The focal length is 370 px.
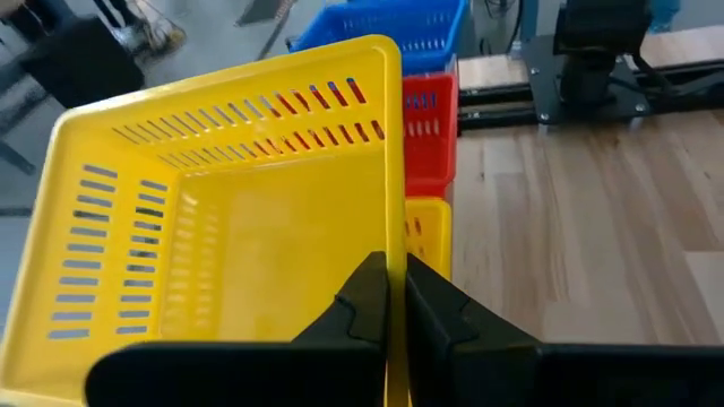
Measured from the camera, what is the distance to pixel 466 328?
63mm

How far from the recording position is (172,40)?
3.488m

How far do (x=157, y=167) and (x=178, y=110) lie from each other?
0.173 ft

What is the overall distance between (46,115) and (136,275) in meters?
3.792

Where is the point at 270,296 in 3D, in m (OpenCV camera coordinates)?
(-0.045, 0.043, 0.177)

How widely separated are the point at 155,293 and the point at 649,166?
0.502 metres

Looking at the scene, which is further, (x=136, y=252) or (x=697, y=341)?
(x=697, y=341)

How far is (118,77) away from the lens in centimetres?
285.9

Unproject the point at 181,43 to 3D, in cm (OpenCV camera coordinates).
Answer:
(-178.0, -159.0, 353.2)

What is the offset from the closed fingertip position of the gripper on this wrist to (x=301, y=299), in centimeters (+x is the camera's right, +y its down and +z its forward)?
(-4.0, 2.4, 6.1)

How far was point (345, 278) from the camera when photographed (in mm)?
166

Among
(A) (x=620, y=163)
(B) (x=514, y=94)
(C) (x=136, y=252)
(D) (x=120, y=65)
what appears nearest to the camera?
(C) (x=136, y=252)

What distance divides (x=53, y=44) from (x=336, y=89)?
3259mm

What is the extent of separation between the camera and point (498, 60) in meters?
0.612

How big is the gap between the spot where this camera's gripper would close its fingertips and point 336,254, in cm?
6.6

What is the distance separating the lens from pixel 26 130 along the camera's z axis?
9.361ft

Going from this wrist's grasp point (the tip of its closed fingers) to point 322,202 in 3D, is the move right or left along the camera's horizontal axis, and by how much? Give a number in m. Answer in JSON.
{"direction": "left", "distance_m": 0.031}

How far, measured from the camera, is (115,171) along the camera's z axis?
183mm

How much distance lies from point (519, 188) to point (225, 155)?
0.367 meters

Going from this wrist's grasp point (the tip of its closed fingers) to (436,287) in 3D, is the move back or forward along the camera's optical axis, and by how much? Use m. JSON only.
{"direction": "back", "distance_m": 0.029}

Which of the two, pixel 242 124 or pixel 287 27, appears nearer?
pixel 242 124

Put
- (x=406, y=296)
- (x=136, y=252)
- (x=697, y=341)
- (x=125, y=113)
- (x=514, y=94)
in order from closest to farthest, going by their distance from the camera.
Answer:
(x=406, y=296)
(x=125, y=113)
(x=136, y=252)
(x=697, y=341)
(x=514, y=94)

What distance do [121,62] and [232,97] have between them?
3.529 m

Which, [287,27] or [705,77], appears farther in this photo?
[287,27]

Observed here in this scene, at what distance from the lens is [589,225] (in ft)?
1.284

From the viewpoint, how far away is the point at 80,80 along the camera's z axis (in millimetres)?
2560

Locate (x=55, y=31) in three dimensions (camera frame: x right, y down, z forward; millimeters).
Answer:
(-2267, -1292, 2665)
